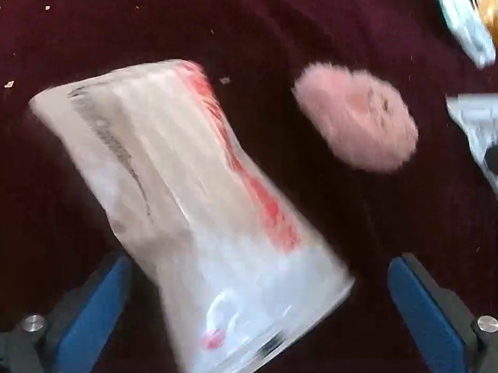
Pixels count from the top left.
Working left-to-right across the frame, which of the pink puff and the white pouch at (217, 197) gets handled last, the white pouch or the pink puff?
(1) the white pouch
(2) the pink puff
2
Numbering the items starting from the image's right edge, which gets number 1, the white pouch or the pink puff?
(1) the white pouch
(2) the pink puff
2
With pixel rows counted downward from the top edge, which has the smaller row number, the white pouch or the pink puff?
(1) the pink puff
(2) the white pouch
1
